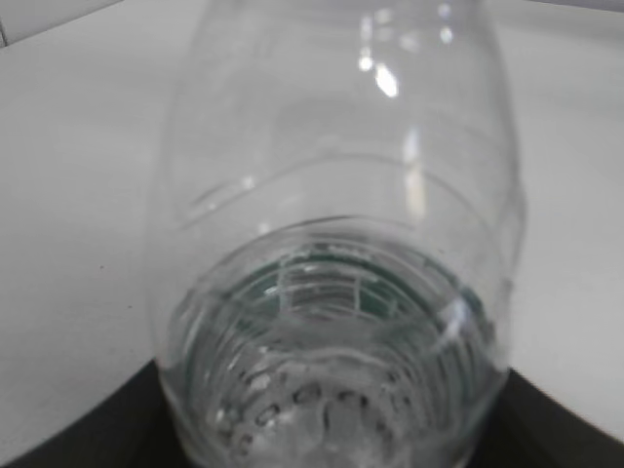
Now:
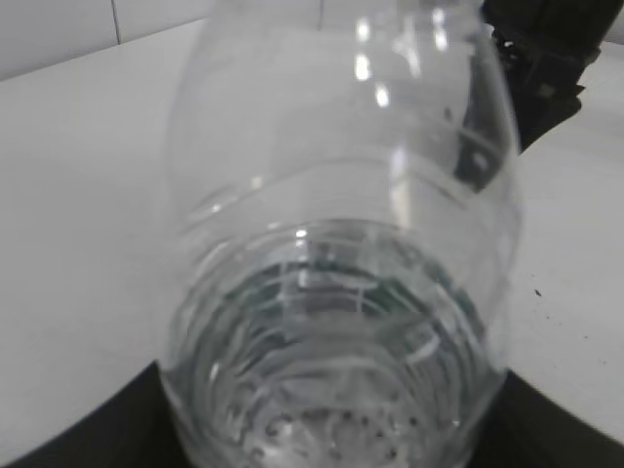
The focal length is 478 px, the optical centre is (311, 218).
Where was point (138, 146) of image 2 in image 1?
[35, 151]
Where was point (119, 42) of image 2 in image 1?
[7, 42]
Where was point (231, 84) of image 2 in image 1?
[134, 73]
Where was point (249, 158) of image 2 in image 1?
[157, 150]
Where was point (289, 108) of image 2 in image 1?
[197, 93]
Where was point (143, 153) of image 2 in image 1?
[41, 158]
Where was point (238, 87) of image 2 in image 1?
[142, 75]
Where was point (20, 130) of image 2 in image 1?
out of view
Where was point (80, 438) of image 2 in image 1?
on the gripper
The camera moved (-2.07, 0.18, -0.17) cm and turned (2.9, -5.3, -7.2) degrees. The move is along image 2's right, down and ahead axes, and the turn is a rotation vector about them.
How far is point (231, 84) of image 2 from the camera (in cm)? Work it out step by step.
In image 1: (134, 73)
Lens distortion: small
With the camera's turn undone = (134, 73) rotated by (-2.9, 5.3, 7.2) degrees = (202, 85)
Shift in x = 202 − 231 = -29 px
Pixels from centre = 202 − 311 = -109 px
Depth = (focal length × move right − pixels from centre × move ahead) ÷ shift = (478 × (-2.07) − (-109) × (-0.17)) ÷ (-29) = (-989.46 − 18.53) ÷ (-29) = -1007.99 ÷ (-29) = 34.8 cm
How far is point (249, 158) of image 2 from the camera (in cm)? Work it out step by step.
In image 1: (157, 150)
Lens distortion: small
With the camera's turn undone = (157, 150) rotated by (-2.9, 5.3, 7.2) degrees = (213, 160)
Shift in x = 213 − 249 = -36 px
Pixels from centre = 213 − 311 = -98 px
Depth = (focal length × move right − pixels from centre × move ahead) ÷ shift = (478 × (-2.07) − (-98) × (-0.17)) ÷ (-36) = (-989.46 − 16.66) ÷ (-36) = -1006.12 ÷ (-36) = 27.9 cm
